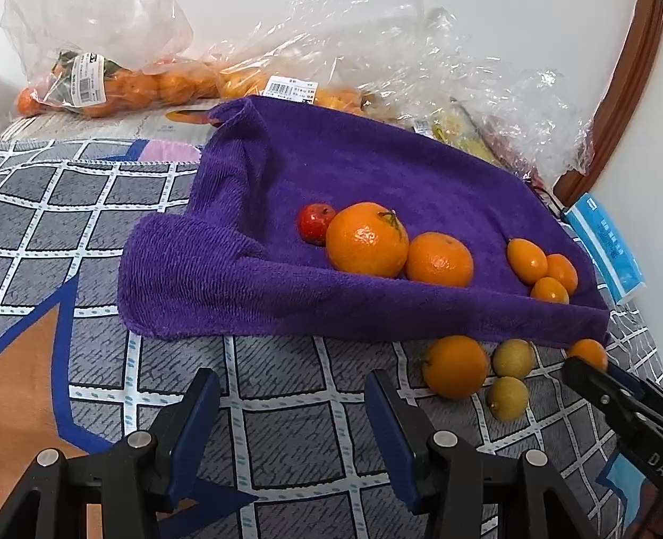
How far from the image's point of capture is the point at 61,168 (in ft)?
0.529

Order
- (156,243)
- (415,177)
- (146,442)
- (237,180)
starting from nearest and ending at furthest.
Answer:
(146,442) < (156,243) < (237,180) < (415,177)

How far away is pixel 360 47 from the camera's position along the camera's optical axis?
0.323m

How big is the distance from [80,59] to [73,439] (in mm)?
303

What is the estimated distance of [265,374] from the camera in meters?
0.128

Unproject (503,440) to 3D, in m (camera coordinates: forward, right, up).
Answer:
(0.143, 0.097, -0.090)

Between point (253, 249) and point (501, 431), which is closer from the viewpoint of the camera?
point (253, 249)

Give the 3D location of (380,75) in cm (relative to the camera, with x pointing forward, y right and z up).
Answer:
(34.5, 6.5, 23.5)

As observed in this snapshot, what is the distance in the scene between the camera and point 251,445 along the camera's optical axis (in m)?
0.104

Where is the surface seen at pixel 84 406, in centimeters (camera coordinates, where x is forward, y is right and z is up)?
(8.8, -9.1, -5.0)

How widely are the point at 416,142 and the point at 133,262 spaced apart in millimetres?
284

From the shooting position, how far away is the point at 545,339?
20.3 cm

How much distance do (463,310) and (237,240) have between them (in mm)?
113

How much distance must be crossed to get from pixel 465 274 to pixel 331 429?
0.114 metres

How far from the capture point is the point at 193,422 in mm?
77

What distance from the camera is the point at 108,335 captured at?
11.0cm

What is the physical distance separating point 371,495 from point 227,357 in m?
0.083

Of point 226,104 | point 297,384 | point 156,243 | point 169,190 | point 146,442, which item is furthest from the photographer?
point 226,104

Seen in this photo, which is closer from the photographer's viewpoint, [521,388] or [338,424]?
[338,424]

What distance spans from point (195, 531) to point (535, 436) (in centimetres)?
18.5

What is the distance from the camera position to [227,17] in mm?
297

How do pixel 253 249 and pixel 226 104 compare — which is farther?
pixel 226 104

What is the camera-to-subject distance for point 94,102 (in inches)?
8.27
